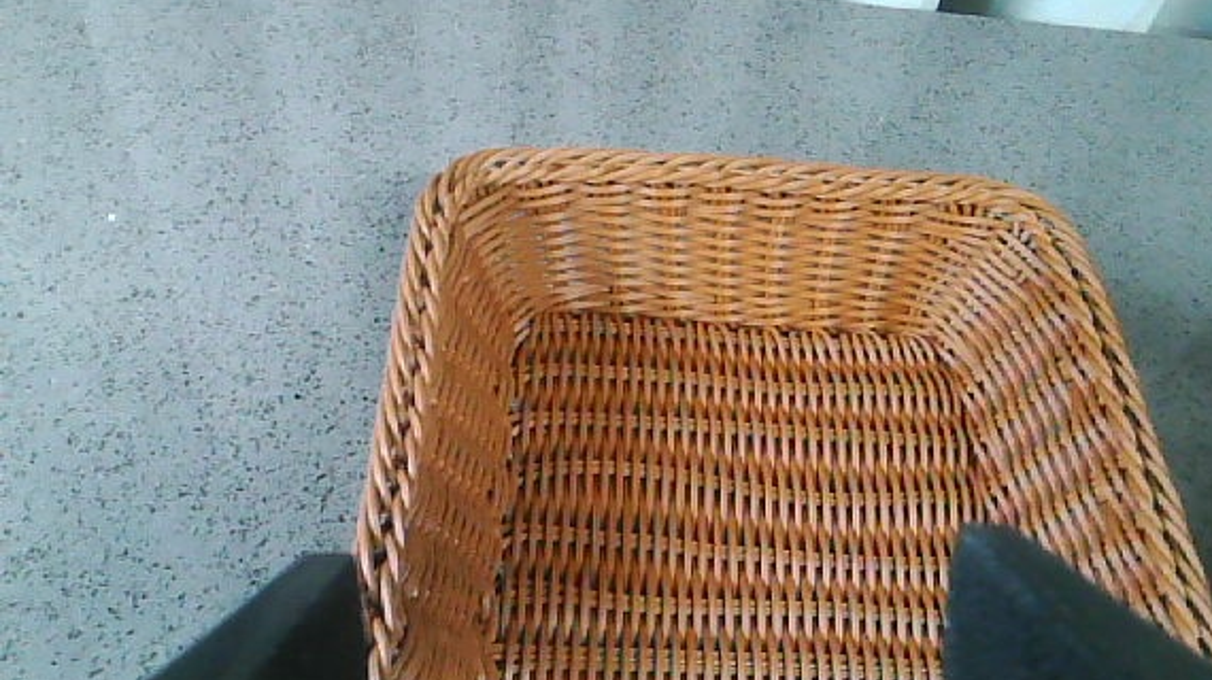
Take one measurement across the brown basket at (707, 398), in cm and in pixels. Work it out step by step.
Actual size ≈ 24.5 cm
Edge pixels: (363, 519), (1188, 540)
Apparent size = √((1188 - 363)² + (540 - 519)²) = 825 px
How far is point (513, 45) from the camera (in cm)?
52.5
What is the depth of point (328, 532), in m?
0.35
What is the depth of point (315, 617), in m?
0.10
